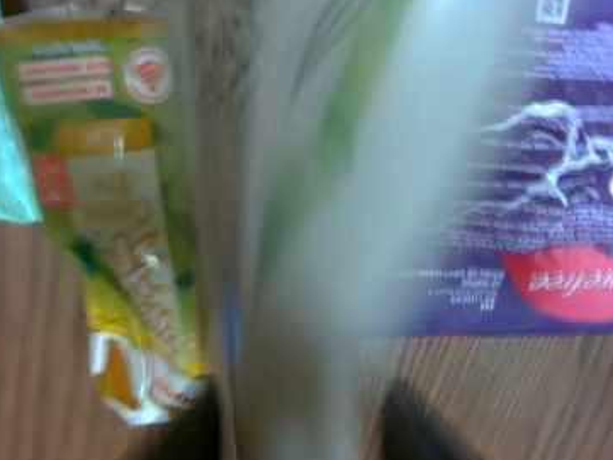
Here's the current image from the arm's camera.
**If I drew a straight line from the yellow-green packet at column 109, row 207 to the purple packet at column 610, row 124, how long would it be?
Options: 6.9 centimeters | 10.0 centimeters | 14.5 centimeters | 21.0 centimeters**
14.5 centimeters

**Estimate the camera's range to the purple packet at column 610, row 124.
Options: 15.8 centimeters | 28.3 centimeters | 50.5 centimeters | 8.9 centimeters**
15.8 centimeters

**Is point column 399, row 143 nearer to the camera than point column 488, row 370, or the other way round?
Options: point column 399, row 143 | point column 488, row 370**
point column 399, row 143

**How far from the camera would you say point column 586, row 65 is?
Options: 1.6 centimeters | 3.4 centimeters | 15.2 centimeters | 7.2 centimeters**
15.2 centimeters

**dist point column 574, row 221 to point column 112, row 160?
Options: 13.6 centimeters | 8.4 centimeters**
13.6 centimeters

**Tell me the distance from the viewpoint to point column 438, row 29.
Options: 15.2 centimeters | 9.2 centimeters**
15.2 centimeters

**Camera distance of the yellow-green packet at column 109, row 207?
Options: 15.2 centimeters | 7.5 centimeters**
15.2 centimeters

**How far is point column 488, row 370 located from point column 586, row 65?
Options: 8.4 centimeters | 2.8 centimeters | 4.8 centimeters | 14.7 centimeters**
14.7 centimeters

